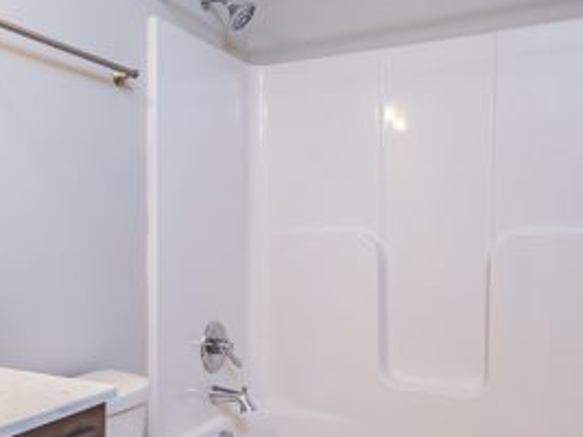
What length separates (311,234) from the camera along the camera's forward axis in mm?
2560

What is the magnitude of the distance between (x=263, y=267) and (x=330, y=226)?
1.07 ft

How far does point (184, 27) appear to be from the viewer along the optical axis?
7.31ft

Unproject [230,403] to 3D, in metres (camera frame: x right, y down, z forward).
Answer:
(-0.23, 0.67, 2.29)

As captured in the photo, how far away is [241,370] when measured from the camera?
2.46 metres

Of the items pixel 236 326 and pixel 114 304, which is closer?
pixel 114 304

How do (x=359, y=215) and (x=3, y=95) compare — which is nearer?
(x=3, y=95)

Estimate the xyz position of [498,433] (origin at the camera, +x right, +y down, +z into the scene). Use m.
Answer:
(0.67, 0.72, 2.30)

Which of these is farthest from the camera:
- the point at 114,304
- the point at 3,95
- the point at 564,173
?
the point at 564,173

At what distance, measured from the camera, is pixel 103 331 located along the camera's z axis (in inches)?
69.1

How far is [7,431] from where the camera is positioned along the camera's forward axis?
759 mm

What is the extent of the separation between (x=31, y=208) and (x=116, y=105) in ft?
1.55

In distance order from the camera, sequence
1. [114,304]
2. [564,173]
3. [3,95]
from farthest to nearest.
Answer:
[564,173]
[114,304]
[3,95]

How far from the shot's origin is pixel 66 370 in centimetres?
161

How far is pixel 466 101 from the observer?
2.39 m

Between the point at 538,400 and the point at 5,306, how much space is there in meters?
1.75

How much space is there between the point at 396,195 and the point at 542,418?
0.87 metres

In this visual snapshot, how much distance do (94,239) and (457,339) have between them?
1348mm

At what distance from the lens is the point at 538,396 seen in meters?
2.28

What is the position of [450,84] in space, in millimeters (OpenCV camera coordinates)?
(542, -481, 2411)

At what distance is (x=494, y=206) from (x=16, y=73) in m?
1.66

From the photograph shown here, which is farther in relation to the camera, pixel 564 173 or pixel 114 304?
pixel 564 173

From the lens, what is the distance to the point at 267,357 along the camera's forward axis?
102 inches
